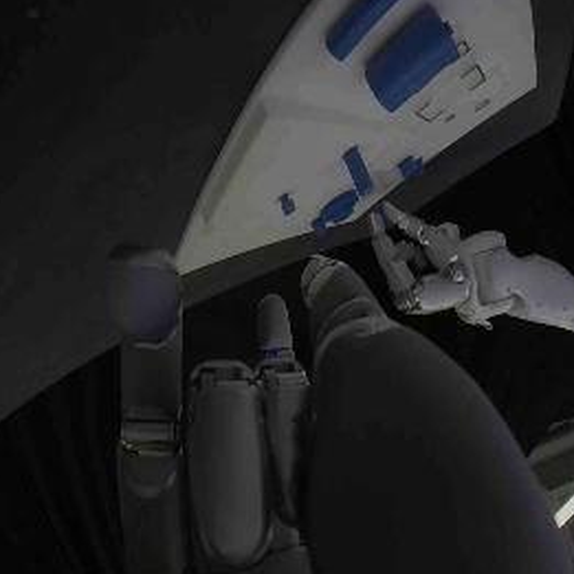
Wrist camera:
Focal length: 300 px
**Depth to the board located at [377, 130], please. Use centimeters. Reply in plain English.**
The board located at [377, 130] has a depth from the camera of 28.0 cm.

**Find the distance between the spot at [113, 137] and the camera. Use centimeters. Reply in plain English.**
From the lens, the spot at [113, 137] is about 14.3 cm away.

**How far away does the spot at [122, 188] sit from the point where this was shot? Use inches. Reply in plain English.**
The depth of the spot at [122, 188] is 7.1 in.

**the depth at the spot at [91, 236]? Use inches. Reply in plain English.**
The spot at [91, 236] is at a depth of 7.7 in.

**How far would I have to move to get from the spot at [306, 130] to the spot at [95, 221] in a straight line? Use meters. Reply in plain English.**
In the real scene, the spot at [306, 130] and the spot at [95, 221] are separated by 0.154 m, point to point.

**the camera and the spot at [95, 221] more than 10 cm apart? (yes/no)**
Yes.

